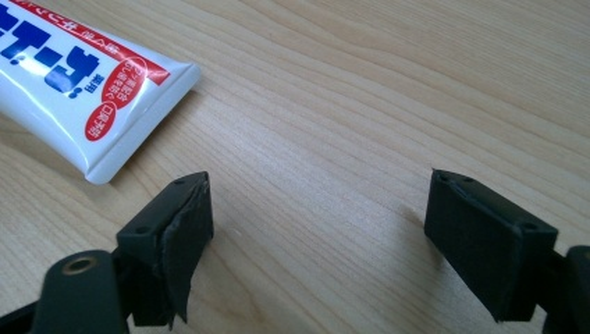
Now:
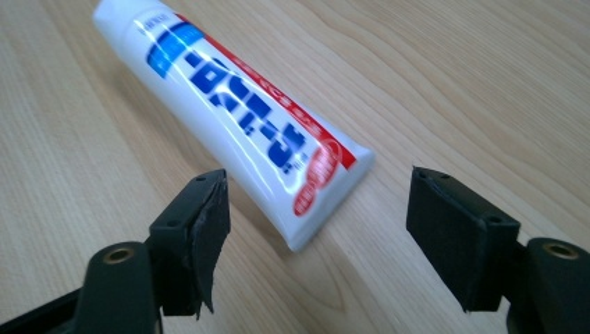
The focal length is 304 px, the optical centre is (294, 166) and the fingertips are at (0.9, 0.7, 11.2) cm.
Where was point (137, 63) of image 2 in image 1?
out of view
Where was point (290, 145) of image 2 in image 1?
[78, 69]
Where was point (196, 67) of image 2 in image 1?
out of view
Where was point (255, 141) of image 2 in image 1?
[28, 69]
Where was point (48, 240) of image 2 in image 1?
out of view
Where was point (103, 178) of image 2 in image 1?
out of view
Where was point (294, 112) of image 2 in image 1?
[82, 34]
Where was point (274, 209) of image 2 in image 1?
[59, 137]
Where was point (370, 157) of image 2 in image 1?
[193, 72]
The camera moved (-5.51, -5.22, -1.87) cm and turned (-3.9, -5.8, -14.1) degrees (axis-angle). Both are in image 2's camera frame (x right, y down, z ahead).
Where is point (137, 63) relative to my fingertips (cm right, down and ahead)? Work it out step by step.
Match in image 1: out of view, so can't triangulate
Estimated depth ≈ 14.5 cm
Right of the camera = (x - centre x) · depth / focal length = (137 - 294) · 14.5 / 304 = -7.5 cm
Down from the camera = (y - centre y) · depth / focal length = (63 - 166) · 14.5 / 304 = -4.9 cm
From the fingertips = (right, down, depth) - fingertips = (-7.5, -4.9, 14.5) - (0.9, 0.7, 11.2) = (-8.4, -5.6, 3.3) cm
Is that point where the fingertips would close? no
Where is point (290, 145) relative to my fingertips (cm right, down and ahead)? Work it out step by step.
Match in image 1: (78, 69)
Lens distortion: small
Without the rotation = (78, 69) rotated by (3.9, 5.8, 14.1) degrees = (147, 7)
Disparity in x = 147 - 290 = -143 px
Pixels from centre = 147 - 294 = -147 px
Depth = (focal length · move right - pixels from centre · move ahead) / disparity = (304 · (-5.51) - (-147) · (-1.87)) / (-143) = (-1675.04 - 274.89) / (-143) = -1949.93 / (-143) = 13.6 cm
Right of the camera = (x - centre x) · depth / focal length = (290 - 294) · 13.6 / 304 = -0.2 cm
Down from the camera = (y - centre y) · depth / focal length = (145 - 166) · 13.6 / 304 = -0.9 cm
From the fingertips = (right, down, depth) - fingertips = (-0.2, -0.9, 13.6) - (0.9, 0.7, 11.2) = (-1.1, -1.6, 2.4) cm
Is that point where the fingertips would close? no
